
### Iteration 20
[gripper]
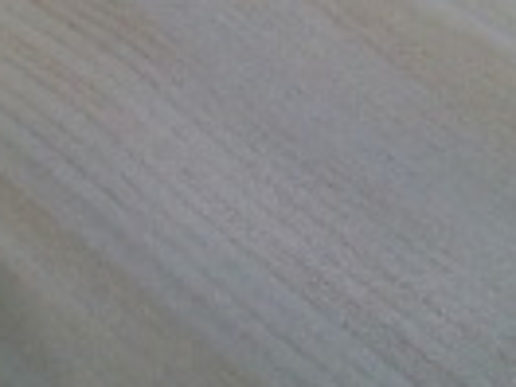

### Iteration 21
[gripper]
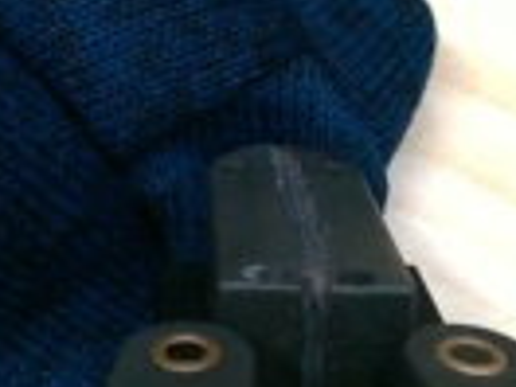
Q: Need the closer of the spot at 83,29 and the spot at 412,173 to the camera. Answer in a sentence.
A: Between the spot at 83,29 and the spot at 412,173, the one more in the foreground is the spot at 83,29.

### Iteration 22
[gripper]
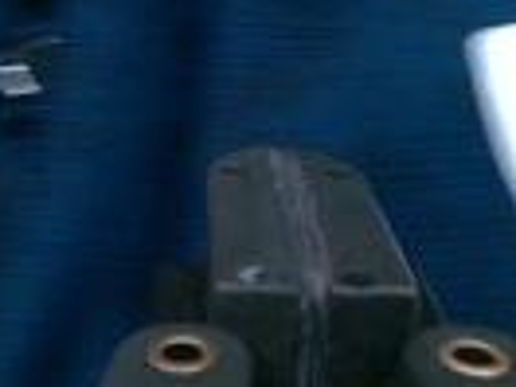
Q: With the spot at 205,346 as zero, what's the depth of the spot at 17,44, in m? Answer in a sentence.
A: The range offset of the spot at 17,44 beyond the spot at 205,346 is 0.122 metres.
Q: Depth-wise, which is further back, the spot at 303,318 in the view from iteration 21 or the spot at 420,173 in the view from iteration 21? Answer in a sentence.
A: As for the spot at 303,318 in the view from iteration 21 and the spot at 420,173 in the view from iteration 21, the farther away is the spot at 420,173 in the view from iteration 21.
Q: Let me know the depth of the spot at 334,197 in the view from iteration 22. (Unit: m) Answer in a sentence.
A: The camera sees the spot at 334,197 in the view from iteration 22 at a depth of 0.096 metres.
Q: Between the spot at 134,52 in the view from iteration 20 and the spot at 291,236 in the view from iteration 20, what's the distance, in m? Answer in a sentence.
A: The real-world distance between the spot at 134,52 in the view from iteration 20 and the spot at 291,236 in the view from iteration 20 is approximately 0.034 metres.
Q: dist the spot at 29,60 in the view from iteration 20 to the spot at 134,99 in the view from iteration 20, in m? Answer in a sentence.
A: The vector from the spot at 29,60 in the view from iteration 20 to the spot at 134,99 in the view from iteration 20 has a length of 0.016 metres.
